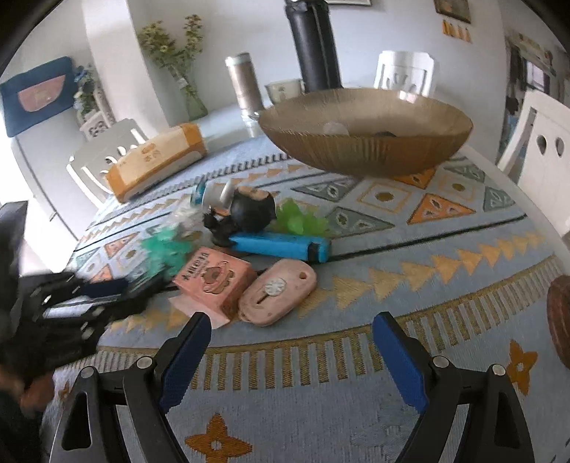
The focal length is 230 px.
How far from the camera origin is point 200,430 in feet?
0.293

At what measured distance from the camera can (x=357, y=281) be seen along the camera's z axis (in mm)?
147

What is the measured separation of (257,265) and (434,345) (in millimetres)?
139

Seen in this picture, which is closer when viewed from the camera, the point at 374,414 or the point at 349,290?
the point at 374,414

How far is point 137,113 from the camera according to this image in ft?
2.304

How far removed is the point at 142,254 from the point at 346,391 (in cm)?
24.5

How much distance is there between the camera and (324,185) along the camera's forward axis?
0.239m

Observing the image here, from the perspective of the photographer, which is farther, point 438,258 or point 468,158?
point 468,158

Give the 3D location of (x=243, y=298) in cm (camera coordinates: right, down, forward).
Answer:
(-2.8, 4.4, 14.5)

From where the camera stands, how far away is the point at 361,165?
182 millimetres

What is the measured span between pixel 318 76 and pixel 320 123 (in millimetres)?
270

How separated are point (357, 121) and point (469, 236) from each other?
25.7 centimetres

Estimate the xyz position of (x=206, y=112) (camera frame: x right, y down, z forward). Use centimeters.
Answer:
(-34.5, -53.3, 86.4)

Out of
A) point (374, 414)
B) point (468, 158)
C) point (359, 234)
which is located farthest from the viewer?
point (468, 158)

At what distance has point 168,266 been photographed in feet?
0.568

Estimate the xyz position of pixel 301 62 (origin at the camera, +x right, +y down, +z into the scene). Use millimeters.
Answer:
(39, -446, 476)

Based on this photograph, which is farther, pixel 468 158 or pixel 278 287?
pixel 468 158

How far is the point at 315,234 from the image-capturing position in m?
0.170

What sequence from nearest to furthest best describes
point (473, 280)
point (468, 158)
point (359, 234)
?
point (473, 280) → point (359, 234) → point (468, 158)

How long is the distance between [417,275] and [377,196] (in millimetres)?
97

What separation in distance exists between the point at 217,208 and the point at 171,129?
292 mm

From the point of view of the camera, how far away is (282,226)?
183 millimetres

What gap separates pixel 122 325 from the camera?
15.7cm
